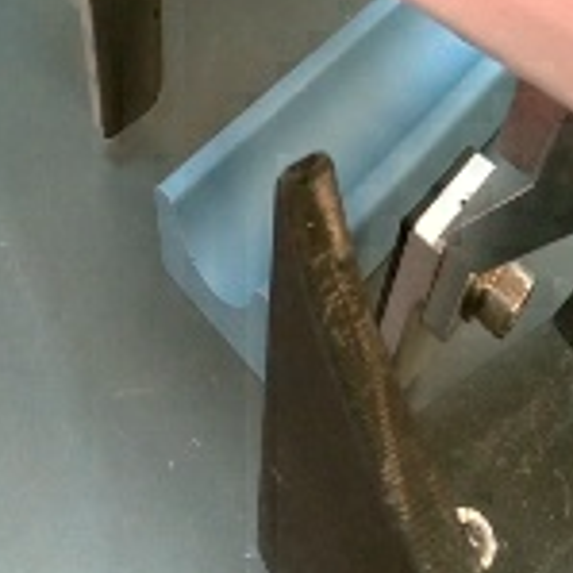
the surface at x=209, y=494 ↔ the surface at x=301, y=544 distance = 3.8 cm
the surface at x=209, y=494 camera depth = 12.4 cm
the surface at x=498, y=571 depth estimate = 11.4 cm
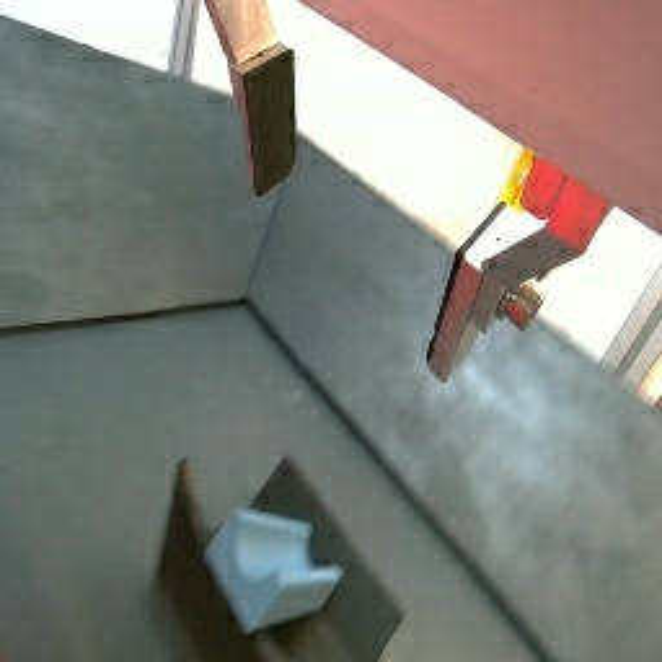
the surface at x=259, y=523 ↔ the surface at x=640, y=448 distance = 35.3 cm
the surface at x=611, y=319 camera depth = 46.7 cm
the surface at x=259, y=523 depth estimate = 21.9 cm
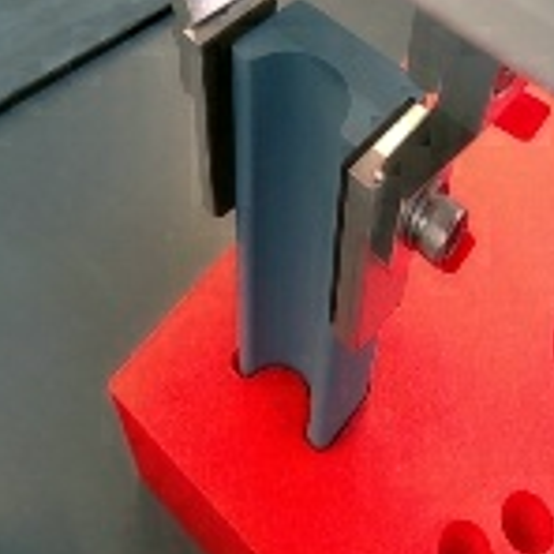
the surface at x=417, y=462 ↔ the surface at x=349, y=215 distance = 9.0 cm
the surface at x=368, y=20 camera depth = 38.1 cm
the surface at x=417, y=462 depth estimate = 18.6 cm
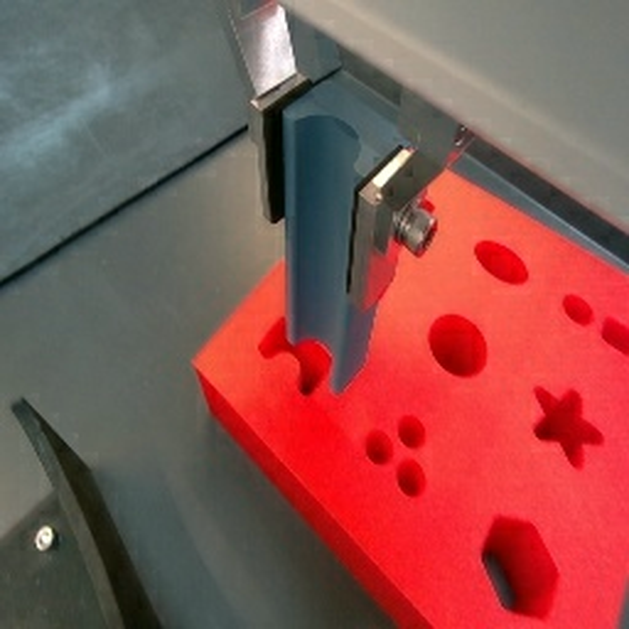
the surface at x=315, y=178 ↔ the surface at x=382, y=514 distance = 13.0 cm
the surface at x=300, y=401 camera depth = 22.3 cm
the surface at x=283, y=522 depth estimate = 24.0 cm
